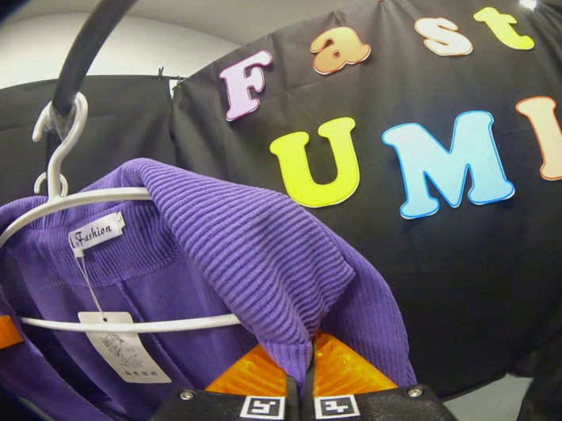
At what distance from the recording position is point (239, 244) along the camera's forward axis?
0.329ft

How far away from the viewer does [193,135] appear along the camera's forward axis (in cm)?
112.0

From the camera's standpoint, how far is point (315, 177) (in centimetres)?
83.3

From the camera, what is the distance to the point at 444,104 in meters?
0.591

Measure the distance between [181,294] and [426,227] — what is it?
711 mm

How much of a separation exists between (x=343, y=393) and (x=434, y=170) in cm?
73.4

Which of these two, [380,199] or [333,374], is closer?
[333,374]

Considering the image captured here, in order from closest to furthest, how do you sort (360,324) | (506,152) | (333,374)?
(333,374)
(360,324)
(506,152)

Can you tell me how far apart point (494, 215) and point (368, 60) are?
70.9 cm

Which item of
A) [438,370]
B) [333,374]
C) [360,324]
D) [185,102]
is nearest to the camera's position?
[333,374]

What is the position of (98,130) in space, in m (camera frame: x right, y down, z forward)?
(-0.891, -0.436, 0.937)

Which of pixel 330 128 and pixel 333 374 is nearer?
pixel 333 374

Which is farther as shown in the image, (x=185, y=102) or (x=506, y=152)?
(x=185, y=102)

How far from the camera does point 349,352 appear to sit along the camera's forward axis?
100 millimetres

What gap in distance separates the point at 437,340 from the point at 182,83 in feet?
5.991

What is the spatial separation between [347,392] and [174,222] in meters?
0.103

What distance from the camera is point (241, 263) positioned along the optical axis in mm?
98

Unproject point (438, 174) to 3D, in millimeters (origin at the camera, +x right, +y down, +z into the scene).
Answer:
(454, -120, 627)

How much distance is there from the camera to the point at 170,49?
1841mm

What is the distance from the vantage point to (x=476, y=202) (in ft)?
1.893

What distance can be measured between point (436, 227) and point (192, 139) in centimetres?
109.5

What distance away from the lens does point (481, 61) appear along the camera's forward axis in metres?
0.485

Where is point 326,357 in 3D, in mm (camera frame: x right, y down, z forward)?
(19, 77, 98)
